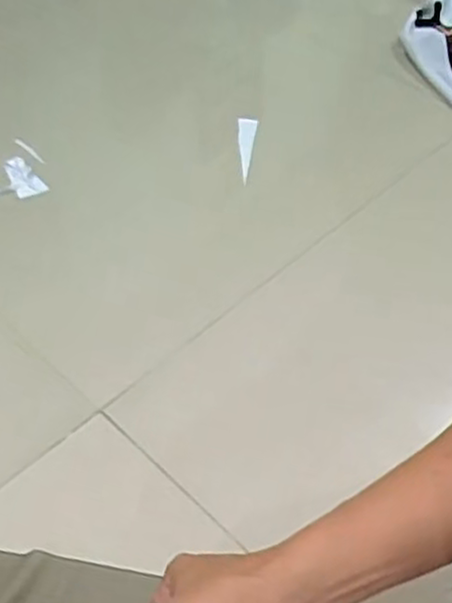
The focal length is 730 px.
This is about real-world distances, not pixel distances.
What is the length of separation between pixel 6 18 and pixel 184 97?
377mm

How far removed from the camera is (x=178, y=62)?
149.7cm

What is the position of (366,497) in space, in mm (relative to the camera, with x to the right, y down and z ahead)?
(86, 119, 443)

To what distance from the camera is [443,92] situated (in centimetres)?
94.7

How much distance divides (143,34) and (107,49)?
3.04 inches

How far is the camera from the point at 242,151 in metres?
0.87

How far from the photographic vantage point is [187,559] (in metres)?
0.50

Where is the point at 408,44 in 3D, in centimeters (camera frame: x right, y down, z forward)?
(24.7, -34.7, 98.9)

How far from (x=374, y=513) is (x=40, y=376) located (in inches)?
13.74

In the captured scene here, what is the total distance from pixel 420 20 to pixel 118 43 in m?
0.66

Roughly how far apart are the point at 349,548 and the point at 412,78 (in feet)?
2.29

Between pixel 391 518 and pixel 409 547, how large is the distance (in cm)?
2.0

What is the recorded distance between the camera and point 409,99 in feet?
3.14

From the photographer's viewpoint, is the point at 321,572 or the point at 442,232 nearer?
the point at 321,572

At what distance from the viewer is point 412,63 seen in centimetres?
96.4

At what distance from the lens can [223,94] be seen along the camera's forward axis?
1.54 meters

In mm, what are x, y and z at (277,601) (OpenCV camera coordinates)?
(31, 180, 435)

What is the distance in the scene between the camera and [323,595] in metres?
0.44

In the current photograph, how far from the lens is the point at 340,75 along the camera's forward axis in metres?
1.00
